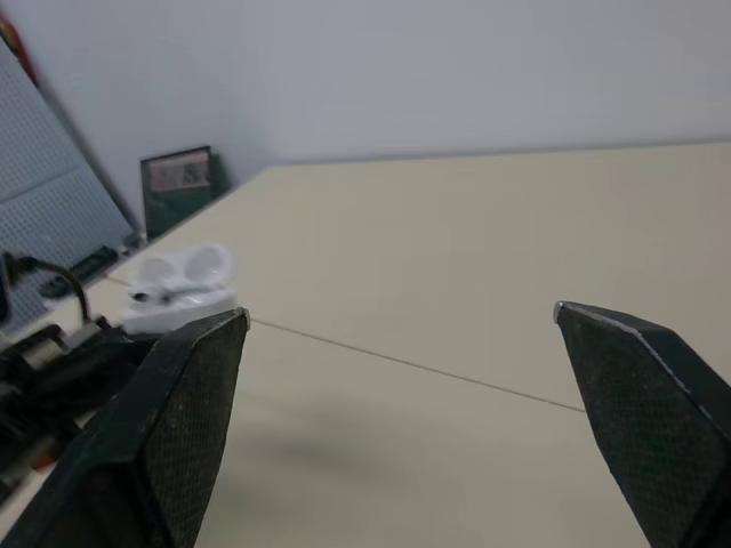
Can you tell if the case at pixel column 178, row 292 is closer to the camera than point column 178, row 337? No.
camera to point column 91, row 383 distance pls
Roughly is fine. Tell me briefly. About 7 inches from the camera.
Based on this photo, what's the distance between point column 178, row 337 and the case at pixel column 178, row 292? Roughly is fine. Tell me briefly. Just about 5 inches.
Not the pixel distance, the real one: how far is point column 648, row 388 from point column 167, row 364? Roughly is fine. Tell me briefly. Roughly 3 inches.
